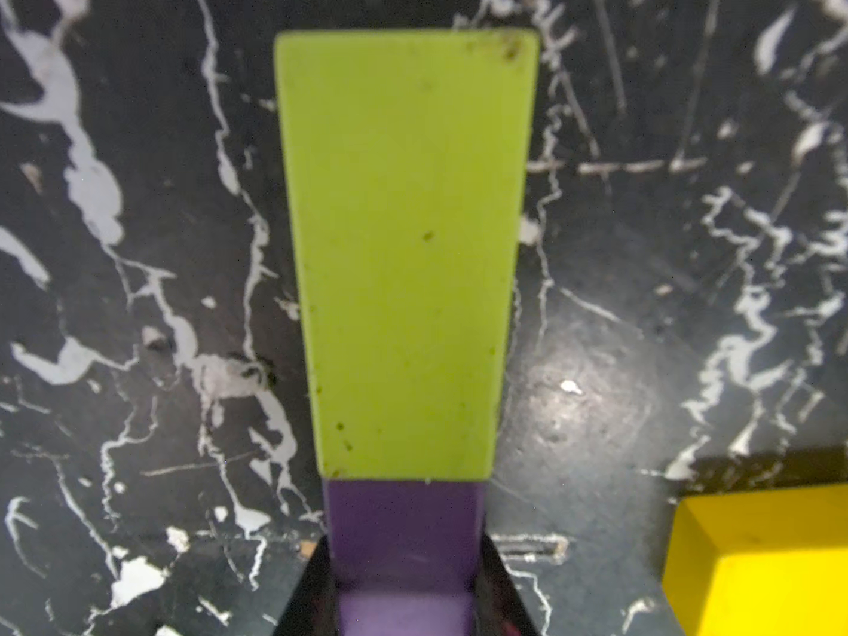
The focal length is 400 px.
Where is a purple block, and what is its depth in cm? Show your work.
Pixel: (403, 527)
Endpoints: (338, 580), (471, 583)
Size in the image = √((471 − 338)² + (583 − 580)²) = 133 px
Physical size ≈ 2.6 cm
Depth = focal length × physical size / size in the image = 400 × 2.6 / 133 = 7.8 cm
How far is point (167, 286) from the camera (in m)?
0.072
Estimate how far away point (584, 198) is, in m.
0.064
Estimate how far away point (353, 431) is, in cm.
6.5
